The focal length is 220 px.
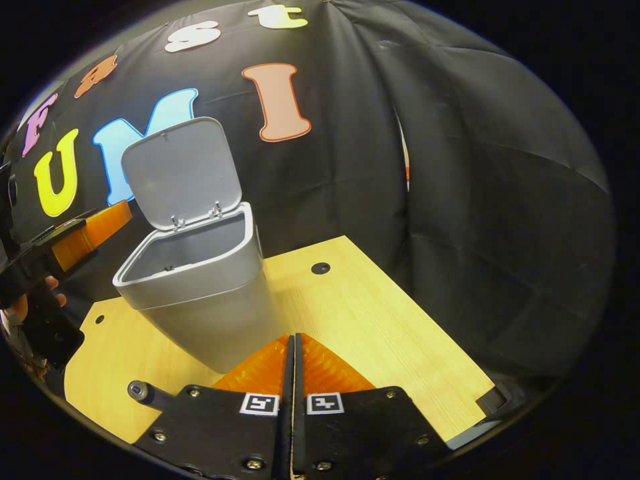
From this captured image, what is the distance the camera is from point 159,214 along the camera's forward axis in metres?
0.306

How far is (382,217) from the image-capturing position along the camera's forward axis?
0.722 m

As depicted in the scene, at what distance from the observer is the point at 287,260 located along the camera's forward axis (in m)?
0.674

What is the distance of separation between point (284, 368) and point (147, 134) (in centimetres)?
64.8

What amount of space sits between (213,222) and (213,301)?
0.610 ft

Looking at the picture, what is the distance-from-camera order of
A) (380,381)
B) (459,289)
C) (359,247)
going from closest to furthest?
(380,381), (459,289), (359,247)

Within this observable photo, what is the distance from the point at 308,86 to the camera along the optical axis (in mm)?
482

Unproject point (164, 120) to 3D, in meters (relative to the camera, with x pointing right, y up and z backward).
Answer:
(-0.396, 0.372, -0.359)

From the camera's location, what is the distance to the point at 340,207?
2.367 ft

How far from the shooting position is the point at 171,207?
0.309m

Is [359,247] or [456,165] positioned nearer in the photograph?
[456,165]

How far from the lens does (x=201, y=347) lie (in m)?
0.258

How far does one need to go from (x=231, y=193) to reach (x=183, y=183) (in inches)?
3.61

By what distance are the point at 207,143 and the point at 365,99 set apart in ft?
1.730

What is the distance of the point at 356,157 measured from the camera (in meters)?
0.627

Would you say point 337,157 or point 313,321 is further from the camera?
point 337,157

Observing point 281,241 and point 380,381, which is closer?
point 380,381

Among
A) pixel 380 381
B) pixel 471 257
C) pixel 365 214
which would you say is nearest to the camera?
pixel 380 381

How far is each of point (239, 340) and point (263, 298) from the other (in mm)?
99

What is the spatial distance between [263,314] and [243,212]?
0.192 metres

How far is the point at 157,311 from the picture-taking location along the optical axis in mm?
198

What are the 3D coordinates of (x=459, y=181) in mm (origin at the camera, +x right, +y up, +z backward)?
(376, 177, -459)

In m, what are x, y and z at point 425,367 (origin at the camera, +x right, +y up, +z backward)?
(0.187, -0.239, -0.265)
